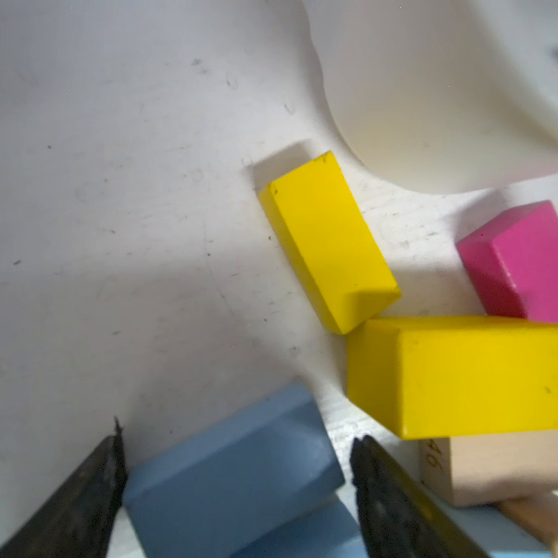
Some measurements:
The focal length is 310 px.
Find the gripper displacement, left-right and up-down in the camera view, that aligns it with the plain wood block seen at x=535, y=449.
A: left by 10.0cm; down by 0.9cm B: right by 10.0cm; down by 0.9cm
B

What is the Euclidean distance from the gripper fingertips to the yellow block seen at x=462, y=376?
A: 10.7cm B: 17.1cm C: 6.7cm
C

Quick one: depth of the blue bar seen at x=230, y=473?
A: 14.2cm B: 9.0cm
B

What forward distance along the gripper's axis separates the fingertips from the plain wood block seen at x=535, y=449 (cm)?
0.6cm

